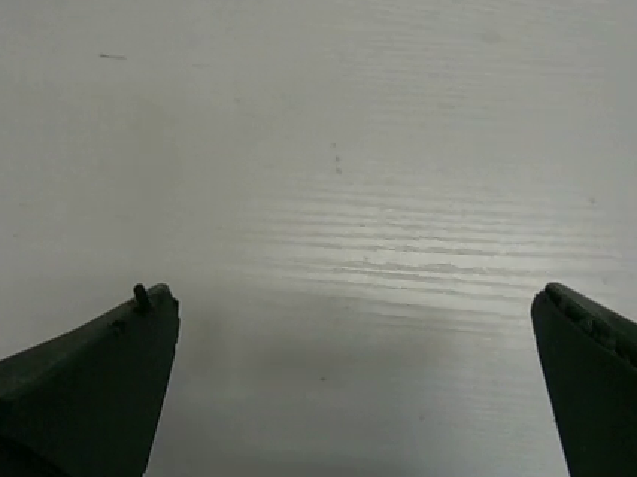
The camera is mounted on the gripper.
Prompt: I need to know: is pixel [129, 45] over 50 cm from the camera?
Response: No

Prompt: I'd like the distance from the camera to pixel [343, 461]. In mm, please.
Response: 209 mm

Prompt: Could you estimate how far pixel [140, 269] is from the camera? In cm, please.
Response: 22 cm

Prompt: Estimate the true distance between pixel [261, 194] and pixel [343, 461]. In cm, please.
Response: 10 cm

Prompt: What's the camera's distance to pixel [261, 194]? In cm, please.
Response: 22 cm

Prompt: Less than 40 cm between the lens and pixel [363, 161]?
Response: Yes

